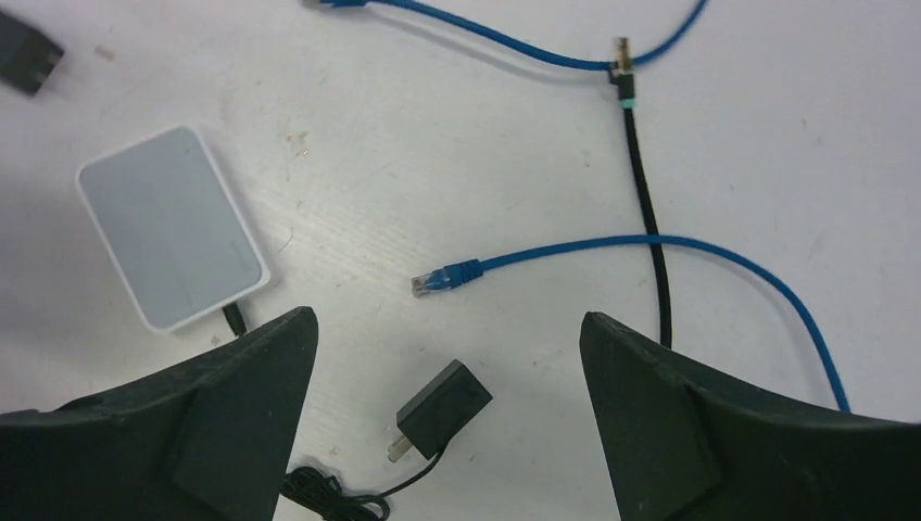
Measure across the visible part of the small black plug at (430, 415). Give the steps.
True size ≈ 2.9 cm
Opposite edges: (414, 397), (450, 437)
Size in pixels = √((450 - 414)² + (437 - 397)²) = 54 px
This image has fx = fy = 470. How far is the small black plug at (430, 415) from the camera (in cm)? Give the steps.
Distance from the camera = focal length · true size / size in pixels = 470 · 2.9 / 54 = 25.2 cm
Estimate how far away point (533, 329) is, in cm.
29.9
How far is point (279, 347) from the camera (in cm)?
11.6
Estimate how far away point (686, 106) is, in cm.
33.1
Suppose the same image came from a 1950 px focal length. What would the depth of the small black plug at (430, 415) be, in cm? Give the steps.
Distance from the camera = focal length · true size / size in pixels = 1950 · 2.9 / 54 = 104.7 cm
